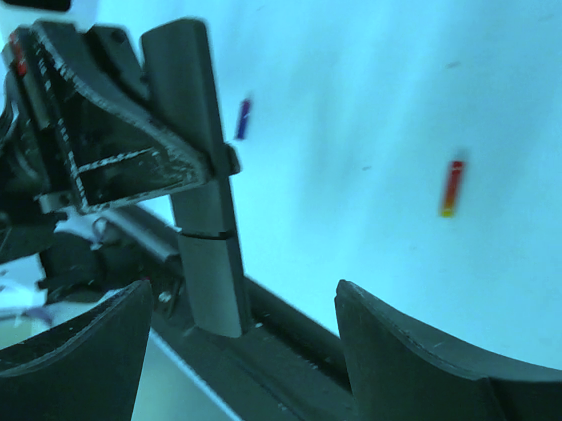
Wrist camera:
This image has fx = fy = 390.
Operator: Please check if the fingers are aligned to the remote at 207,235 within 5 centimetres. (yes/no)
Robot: Yes
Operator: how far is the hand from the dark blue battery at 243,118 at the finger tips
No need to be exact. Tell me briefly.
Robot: About 32 centimetres.
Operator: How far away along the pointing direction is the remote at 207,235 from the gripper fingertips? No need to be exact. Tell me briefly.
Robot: Approximately 5 centimetres.
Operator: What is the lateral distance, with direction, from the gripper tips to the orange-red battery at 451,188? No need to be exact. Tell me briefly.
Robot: Estimate: 16 centimetres to the right.
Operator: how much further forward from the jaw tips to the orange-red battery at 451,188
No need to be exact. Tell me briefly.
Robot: Close to 14 centimetres.
